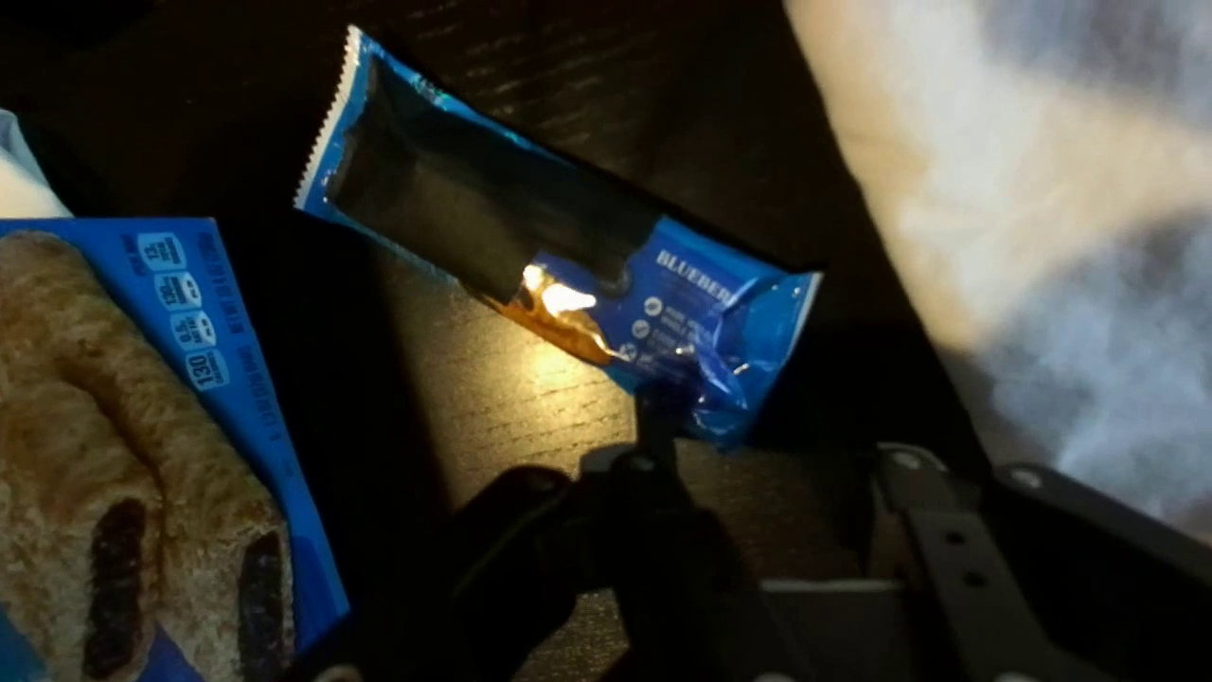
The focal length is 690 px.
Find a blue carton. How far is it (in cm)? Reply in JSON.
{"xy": [142, 446], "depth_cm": 17.0}
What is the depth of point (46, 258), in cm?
15.9
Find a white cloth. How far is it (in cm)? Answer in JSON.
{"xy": [1024, 209], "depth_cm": 14.3}
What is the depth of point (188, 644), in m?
0.168
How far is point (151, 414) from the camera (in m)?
0.174
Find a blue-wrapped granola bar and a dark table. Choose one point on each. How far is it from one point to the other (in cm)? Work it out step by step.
Blue-wrapped granola bar: at (560, 237), depth ≈ 16.3 cm
Dark table: at (501, 407), depth ≈ 19.9 cm
Difference in the image plane ≈ 4.7 cm
Depth difference = 19.9 − 16.3 = 3.6 cm
Total distance = √(difference in the image plane² + depth difference²) = √(4.7² + 3.6²) = 5.9 cm
